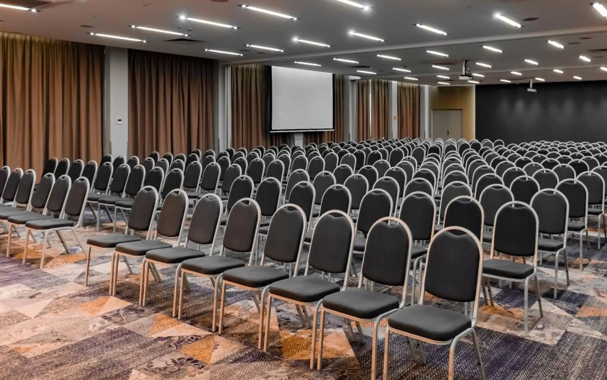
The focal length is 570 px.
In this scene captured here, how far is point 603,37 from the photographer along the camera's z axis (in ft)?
41.4

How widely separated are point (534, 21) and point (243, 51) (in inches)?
286

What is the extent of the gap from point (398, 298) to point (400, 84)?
2351 cm

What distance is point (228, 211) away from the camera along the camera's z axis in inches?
336

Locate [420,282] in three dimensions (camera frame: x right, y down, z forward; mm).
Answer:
(977, 776, 4771)

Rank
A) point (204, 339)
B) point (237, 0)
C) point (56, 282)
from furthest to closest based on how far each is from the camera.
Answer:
point (237, 0) → point (56, 282) → point (204, 339)

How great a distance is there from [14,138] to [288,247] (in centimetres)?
1016

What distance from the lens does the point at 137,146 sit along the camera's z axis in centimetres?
1532

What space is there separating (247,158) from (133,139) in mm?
4835

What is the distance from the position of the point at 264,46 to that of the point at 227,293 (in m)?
9.44

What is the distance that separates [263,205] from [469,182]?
348 centimetres

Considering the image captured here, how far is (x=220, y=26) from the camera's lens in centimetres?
1105

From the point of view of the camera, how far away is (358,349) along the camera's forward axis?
4.24 metres

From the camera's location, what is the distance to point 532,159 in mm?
11385

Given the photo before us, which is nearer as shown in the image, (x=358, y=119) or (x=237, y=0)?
(x=237, y=0)

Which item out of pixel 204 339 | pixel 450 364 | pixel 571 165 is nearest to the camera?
pixel 450 364

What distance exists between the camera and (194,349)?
4.27 m

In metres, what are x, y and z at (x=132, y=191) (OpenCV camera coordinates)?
(-2.73, 0.02, 9.25)

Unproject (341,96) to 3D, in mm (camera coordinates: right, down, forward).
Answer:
(1555, -3796, 23306)

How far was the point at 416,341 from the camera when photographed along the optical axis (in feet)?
13.7

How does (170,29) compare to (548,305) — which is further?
(170,29)

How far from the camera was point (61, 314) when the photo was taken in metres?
5.08

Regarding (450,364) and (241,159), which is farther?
(241,159)
